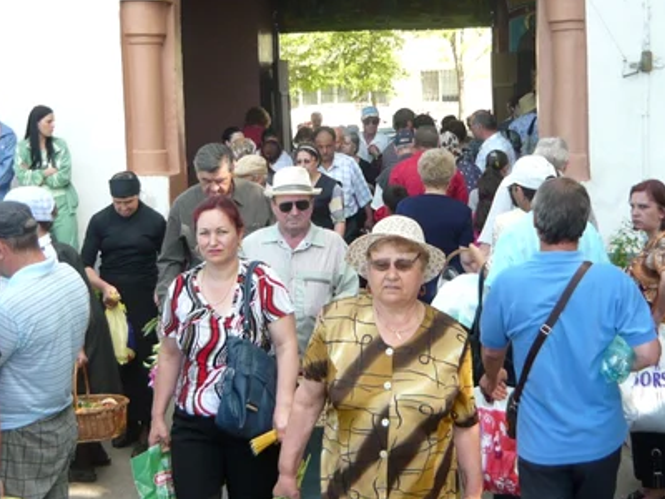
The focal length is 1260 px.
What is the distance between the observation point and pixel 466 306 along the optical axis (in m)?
5.60

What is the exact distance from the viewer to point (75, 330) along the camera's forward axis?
15.2 feet

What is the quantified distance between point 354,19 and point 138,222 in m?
12.0

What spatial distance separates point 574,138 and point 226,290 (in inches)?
218

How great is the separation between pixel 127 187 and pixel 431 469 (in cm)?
385

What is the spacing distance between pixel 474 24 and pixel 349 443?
53.8 ft

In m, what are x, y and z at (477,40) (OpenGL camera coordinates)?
(5.12, 7.34, -44.13)

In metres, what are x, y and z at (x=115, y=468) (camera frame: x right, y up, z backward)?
(-1.25, -1.26, -7.38)

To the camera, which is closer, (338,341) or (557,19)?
(338,341)

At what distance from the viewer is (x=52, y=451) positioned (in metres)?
4.52

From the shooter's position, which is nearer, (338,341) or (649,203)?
(338,341)

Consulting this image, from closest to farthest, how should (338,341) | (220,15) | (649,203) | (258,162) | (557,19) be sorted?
(338,341)
(649,203)
(258,162)
(557,19)
(220,15)

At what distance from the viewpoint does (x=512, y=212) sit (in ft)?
19.7

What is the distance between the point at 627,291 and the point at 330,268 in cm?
154

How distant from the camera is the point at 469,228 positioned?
279 inches

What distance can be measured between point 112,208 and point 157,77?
105 inches

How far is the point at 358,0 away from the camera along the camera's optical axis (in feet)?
59.2

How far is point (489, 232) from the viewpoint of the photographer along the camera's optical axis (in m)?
6.53

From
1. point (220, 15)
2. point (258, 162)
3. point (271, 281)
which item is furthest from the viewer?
point (220, 15)

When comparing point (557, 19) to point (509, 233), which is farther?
point (557, 19)

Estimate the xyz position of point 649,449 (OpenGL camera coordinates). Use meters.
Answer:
(1.54, -0.98, -6.11)

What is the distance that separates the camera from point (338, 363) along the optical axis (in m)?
3.98

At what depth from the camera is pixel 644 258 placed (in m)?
5.89
